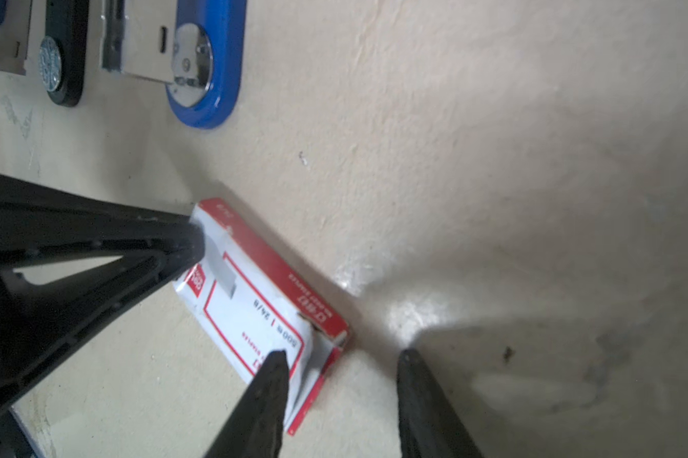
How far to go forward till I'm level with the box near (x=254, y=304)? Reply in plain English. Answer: It's 0.023 meters.
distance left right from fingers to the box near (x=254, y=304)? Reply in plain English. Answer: I'd say 0.028 meters to the left.
